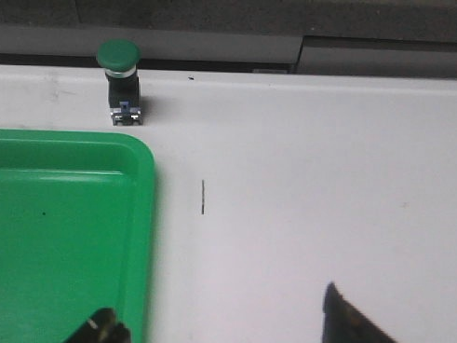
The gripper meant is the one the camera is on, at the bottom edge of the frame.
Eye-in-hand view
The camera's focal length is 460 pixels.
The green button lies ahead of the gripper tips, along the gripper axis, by 32.8 cm.
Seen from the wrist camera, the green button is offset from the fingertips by 8.9 cm to the left.
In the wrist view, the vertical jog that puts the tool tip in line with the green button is 5.8 cm up.
